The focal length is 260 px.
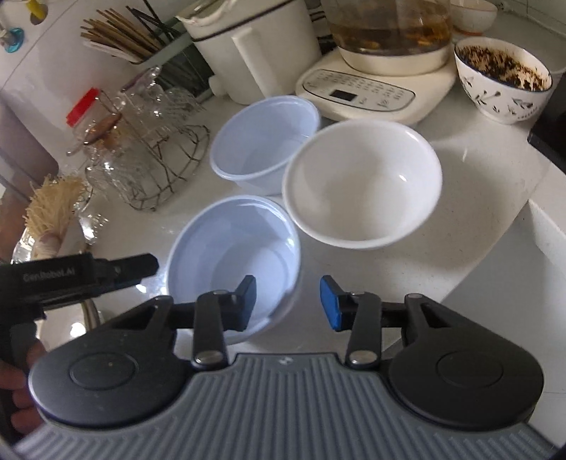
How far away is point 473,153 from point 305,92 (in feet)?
0.641

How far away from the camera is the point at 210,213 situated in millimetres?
194

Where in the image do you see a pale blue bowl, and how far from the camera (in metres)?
[233, 261], 0.197 metres

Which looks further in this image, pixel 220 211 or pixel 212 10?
pixel 212 10

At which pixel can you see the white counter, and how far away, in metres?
[477,183], 0.187 metres

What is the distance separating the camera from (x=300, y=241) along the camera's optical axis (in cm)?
22.5

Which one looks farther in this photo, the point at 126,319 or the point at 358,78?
the point at 358,78

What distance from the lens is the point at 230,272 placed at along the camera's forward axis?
19.5cm

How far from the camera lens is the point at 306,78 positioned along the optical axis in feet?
0.963

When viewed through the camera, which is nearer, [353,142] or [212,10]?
[353,142]

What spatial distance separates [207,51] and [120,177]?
20.0cm

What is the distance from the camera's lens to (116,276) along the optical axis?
0.490ft

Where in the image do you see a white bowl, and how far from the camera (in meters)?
[360, 180], 0.232 meters

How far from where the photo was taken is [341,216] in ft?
0.732

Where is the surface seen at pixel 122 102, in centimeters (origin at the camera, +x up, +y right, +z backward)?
(16.4, -23.0, -28.7)

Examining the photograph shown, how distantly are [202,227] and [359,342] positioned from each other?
0.525ft

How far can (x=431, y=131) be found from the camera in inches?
9.09

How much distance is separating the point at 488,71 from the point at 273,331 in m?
0.380

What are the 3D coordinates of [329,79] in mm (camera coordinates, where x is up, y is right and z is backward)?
(166, 50, -275)

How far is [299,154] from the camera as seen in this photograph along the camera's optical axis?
0.686ft
